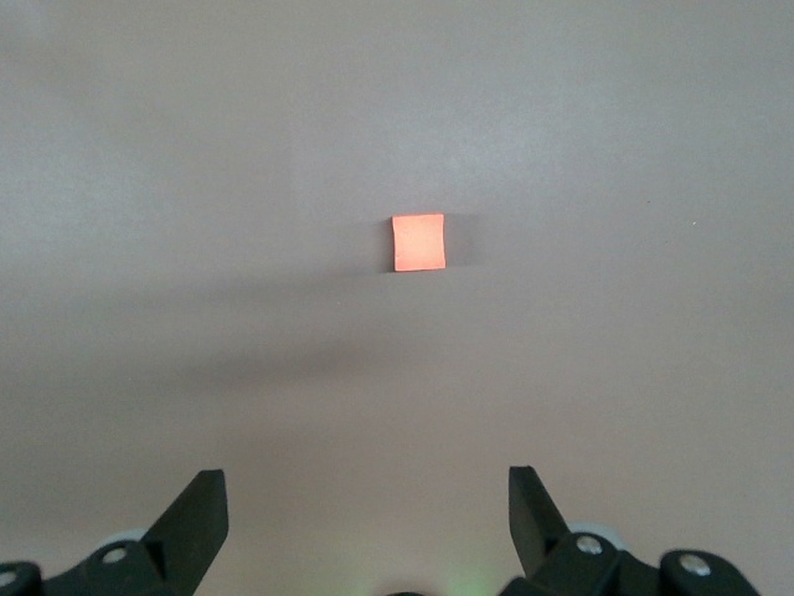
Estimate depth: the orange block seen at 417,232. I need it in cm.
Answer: about 59.1 cm
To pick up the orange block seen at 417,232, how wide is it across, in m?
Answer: about 0.060 m
